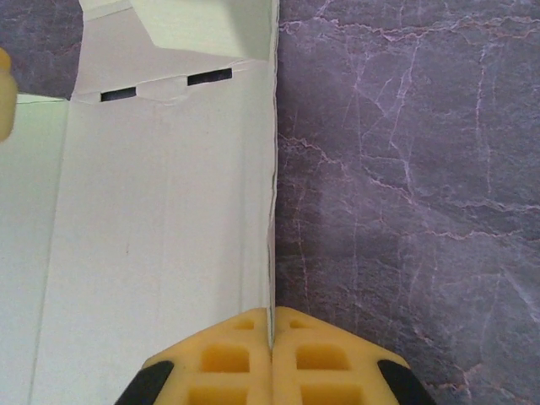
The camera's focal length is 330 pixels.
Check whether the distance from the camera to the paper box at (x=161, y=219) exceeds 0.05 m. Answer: Yes.
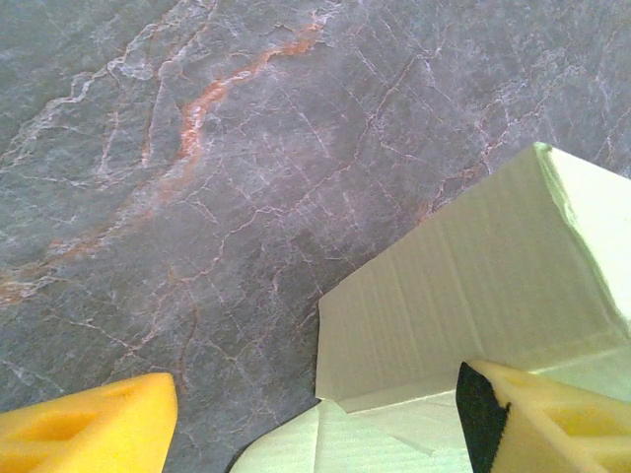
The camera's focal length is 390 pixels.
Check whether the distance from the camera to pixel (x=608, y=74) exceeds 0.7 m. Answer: No.
